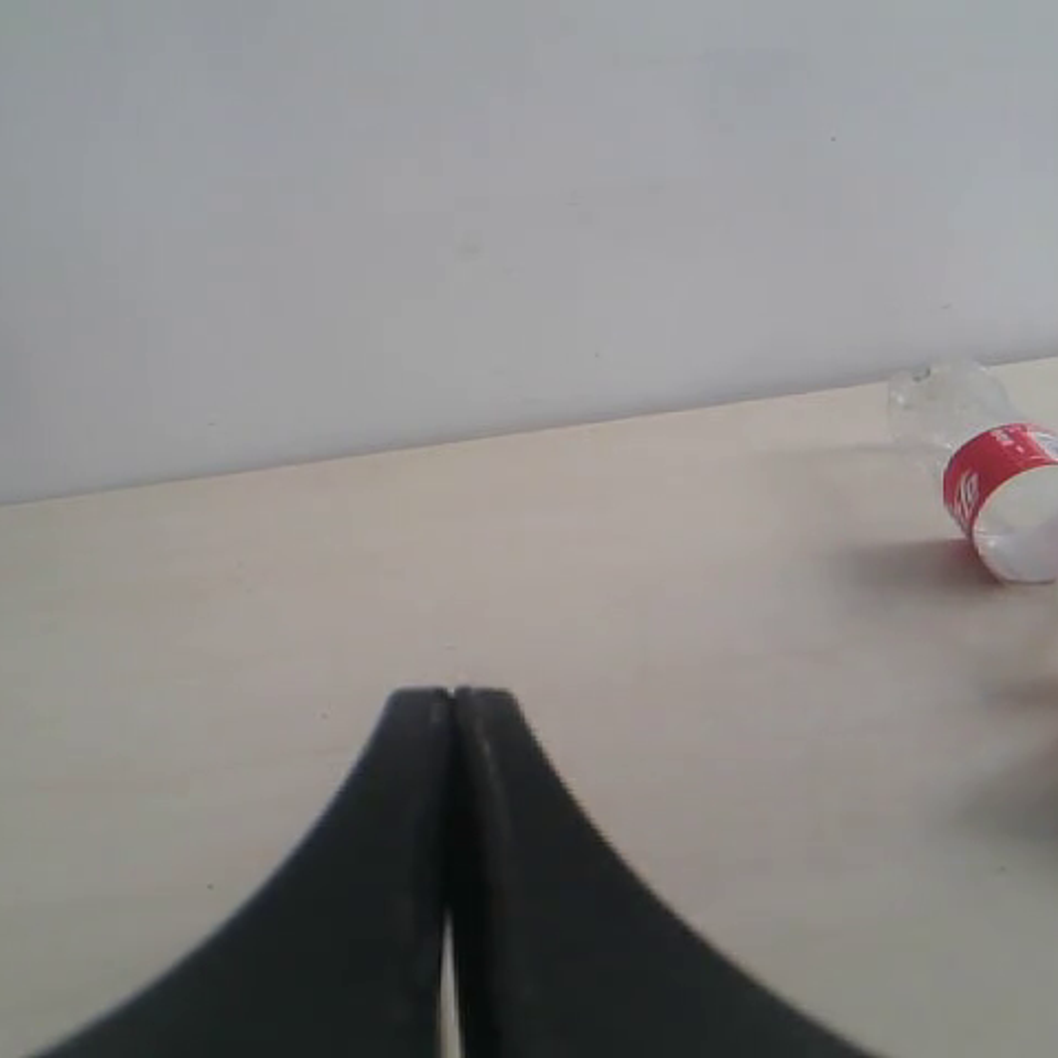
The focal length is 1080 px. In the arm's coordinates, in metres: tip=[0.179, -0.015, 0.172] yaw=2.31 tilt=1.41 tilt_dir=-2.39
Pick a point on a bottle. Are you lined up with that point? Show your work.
Bottle: pixel (1039, 516)
Spot straight below the gripper: below the picture
Gap right in the picture ≈ 0.240 m
Gap up in the picture ≈ 0.321 m
Picture right, in the arm's axes = (cos(yaw), sin(yaw)) = (cos(2.31), sin(2.31)) = (-0.674, 0.739)
Picture up, in the arm's axes = (-sin(yaw), cos(yaw)) = (-0.739, -0.674)
Move = gap right · picture right + gap up · picture up = 0.240 · (-0.674, 0.739) + 0.321 · (-0.739, -0.674) = (-0.399, -0.039) m
Target = tip + move = (0.179, -0.015) + (-0.399, -0.039) = (-0.220, -0.054) m
Distance to move = √((-0.399)² + (-0.039)²) = 0.401 m
Lined up (within 0.02 m)? 0.401 ≥ 0.02, so no
